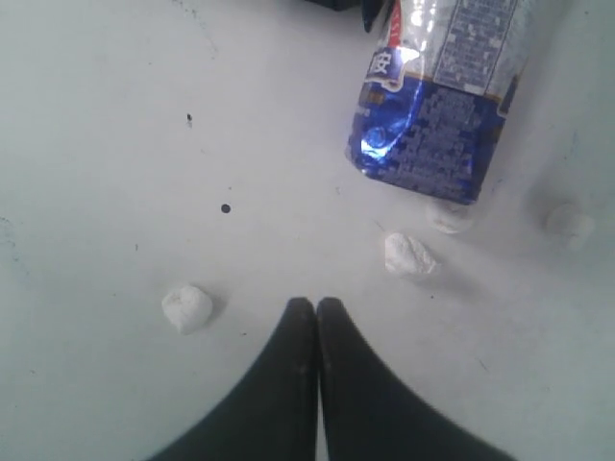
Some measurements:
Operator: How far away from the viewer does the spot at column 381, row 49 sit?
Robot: around 166 millimeters
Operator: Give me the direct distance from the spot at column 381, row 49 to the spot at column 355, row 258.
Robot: around 95 millimeters
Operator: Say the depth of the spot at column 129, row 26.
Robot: around 193 millimeters
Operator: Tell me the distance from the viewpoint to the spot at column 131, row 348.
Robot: around 230 millimeters
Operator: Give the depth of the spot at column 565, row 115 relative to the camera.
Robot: around 203 millimeters
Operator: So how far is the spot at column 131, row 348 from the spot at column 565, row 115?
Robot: around 224 millimeters
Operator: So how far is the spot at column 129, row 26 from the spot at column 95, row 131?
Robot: around 46 millimeters
